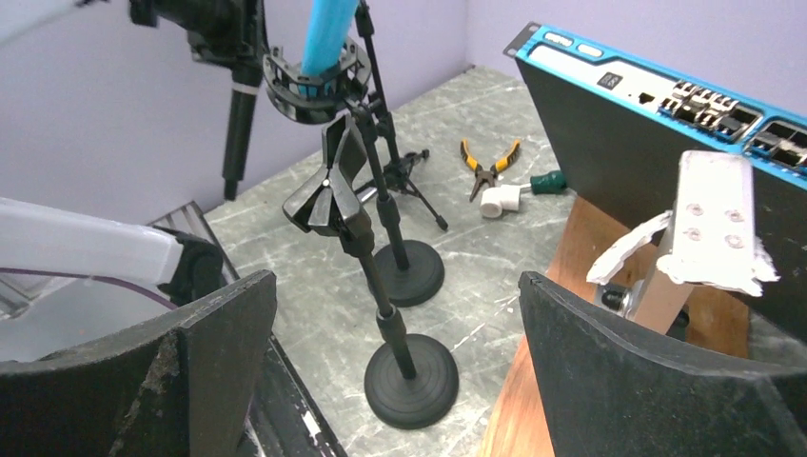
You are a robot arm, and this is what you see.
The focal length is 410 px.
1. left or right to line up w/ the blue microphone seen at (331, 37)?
It's left for the blue microphone seen at (331, 37).
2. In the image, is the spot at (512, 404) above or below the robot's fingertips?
The spot at (512, 404) appears below the robot's fingertips in the image.
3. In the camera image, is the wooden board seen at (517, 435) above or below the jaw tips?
The wooden board seen at (517, 435) appears below the jaw tips in the camera image.
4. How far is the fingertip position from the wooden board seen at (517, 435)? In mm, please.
approx 347 mm
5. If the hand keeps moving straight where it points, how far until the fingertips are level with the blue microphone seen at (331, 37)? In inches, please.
The blue microphone seen at (331, 37) is 10.6 in ahead.
